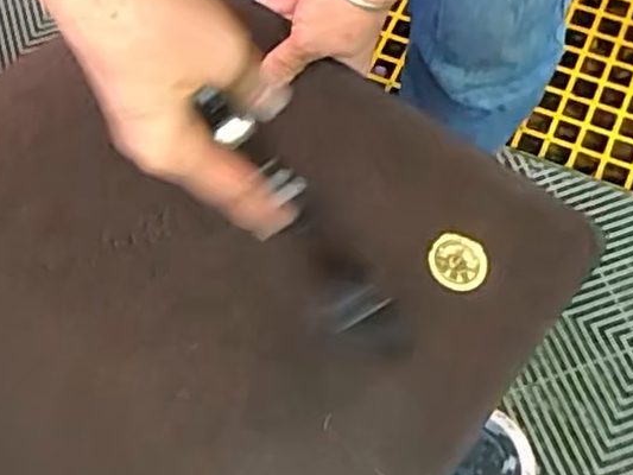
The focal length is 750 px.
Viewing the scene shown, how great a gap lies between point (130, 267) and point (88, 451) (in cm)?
14.6

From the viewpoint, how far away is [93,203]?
524 millimetres

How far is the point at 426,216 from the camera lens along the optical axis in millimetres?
472

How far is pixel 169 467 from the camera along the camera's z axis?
534 millimetres

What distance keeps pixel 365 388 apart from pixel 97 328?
0.19 m

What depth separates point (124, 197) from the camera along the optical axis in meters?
0.52

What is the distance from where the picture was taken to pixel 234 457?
52.8 cm

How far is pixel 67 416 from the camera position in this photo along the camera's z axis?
0.55 metres

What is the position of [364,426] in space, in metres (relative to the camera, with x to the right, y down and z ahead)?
(0.031, 0.128, 0.512)

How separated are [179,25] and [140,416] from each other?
0.33m

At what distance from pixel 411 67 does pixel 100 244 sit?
36.1 centimetres

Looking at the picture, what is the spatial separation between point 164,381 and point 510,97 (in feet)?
1.41

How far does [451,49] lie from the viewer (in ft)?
2.16

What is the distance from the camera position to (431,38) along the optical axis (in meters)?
0.67

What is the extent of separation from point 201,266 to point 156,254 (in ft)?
0.11

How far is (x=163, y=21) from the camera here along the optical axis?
0.29 metres

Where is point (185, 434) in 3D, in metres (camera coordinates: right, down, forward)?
(-0.094, 0.140, 0.529)

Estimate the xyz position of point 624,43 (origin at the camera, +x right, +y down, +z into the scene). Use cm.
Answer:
(46.3, -29.4, 119.4)
